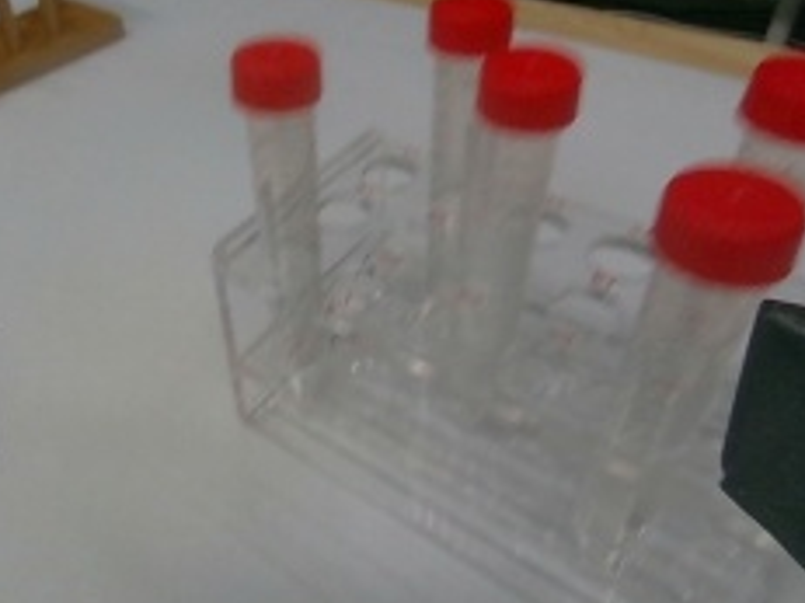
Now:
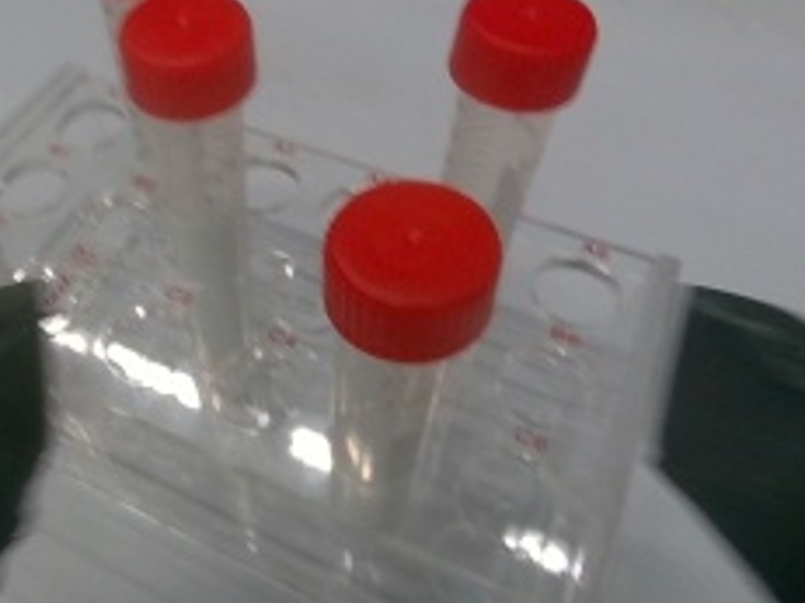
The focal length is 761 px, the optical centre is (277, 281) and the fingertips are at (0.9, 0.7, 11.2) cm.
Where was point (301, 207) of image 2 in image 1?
[567, 251]
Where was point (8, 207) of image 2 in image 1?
[325, 221]
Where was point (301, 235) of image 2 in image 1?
[553, 282]
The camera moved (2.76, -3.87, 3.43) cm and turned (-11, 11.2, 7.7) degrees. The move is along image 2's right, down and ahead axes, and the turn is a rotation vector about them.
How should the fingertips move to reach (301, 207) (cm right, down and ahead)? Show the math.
Same point in image 1: (567, 251)
Lens distortion: small
Without the rotation = (567, 251) rotated by (11, -11.2, -7.7) degrees = (397, 79)
Parallax in y = 79 - 207 = -128 px
Pixels from centre = 79 - 281 = -202 px
Depth = (focal length * move down - pixels from centre * move ahead) / parallax = (761 * (-3.87) - (-202) * 3.43) / (-128) = (-2945.07 - (-692.86)) / (-128) = -2252.21 / (-128) = 17.6 cm
Right of the camera = (x - centre x) * depth / focal length = (301 - 277) * 17.6 / 761 = 0.6 cm
Down from the camera = (y - centre y) * depth / focal length = (207 - 281) * 17.6 / 761 = -1.7 cm
From the fingertips = (right, down, depth) - fingertips = (0.6, -1.7, 17.6) - (0.9, 0.7, 11.2) = (-0.3, -2.4, 6.4) cm
Would closing now pinch that exact spot? no
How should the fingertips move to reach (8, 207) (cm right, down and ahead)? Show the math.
Same point in image 1: (325, 221)
Lens distortion: small
Without the rotation = (325, 221) rotated by (11, -11.2, -7.7) degrees = (156, 73)
Parallax in x = 156 - 8 = 148 px
Pixels from centre = 156 - 277 = -121 px
Depth = (focal length * move right - pixels from centre * move ahead) / parallax = (761 * 2.76 - (-121) * 3.43) / 148 = (2100.36 - (-415.03)) / 148 = 2515.39 / 148 = 17.0 cm
Right of the camera = (x - centre x) * depth / focal length = (8 - 277) * 17.0 / 761 = -6.0 cm
Down from the camera = (y - centre y) * depth / focal length = (207 - 281) * 17.0 / 761 = -1.7 cm
From the fingertips = (right, down, depth) - fingertips = (-6.0, -1.7, 17.0) - (0.9, 0.7, 11.2) = (-6.9, -2.4, 5.8) cm
Would closing now pinch that exact spot? no
